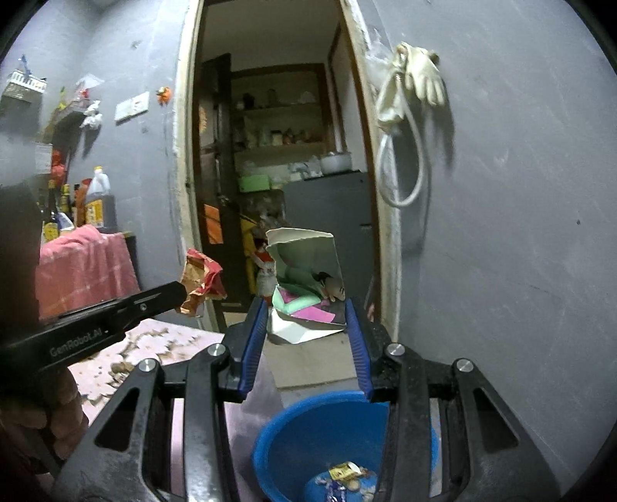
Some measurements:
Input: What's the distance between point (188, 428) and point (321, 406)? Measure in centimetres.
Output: 40.6 centimeters
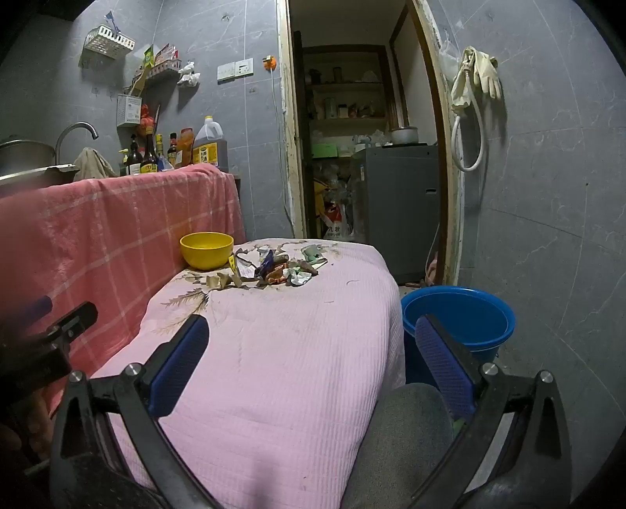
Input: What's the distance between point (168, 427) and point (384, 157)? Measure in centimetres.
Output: 138.8 centimeters
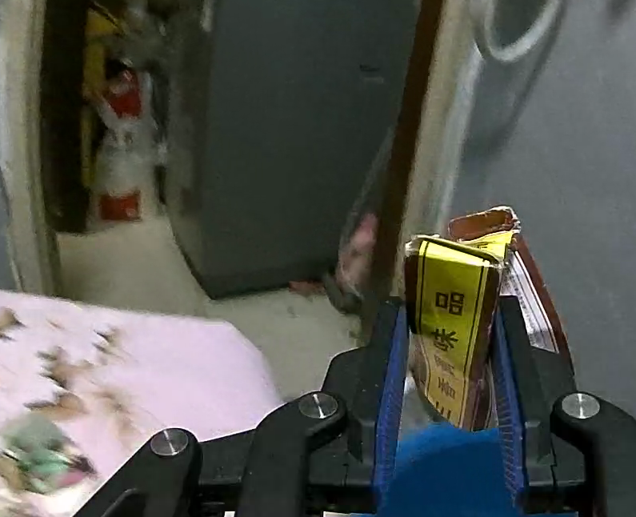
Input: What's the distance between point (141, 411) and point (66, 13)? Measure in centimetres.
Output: 131.9 centimeters
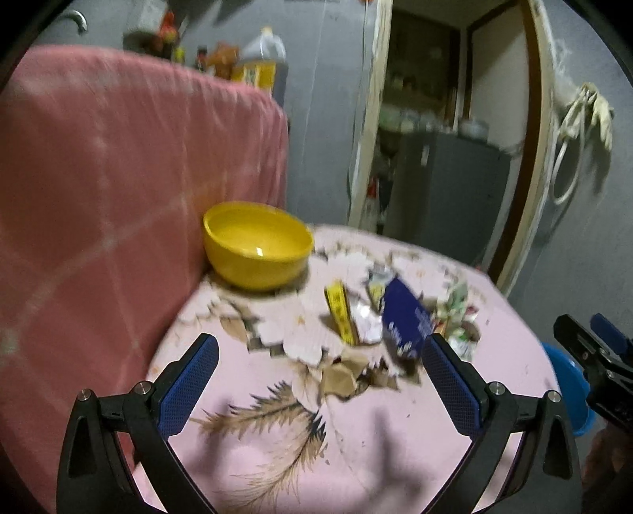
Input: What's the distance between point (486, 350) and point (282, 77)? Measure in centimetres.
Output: 66.0 centimeters
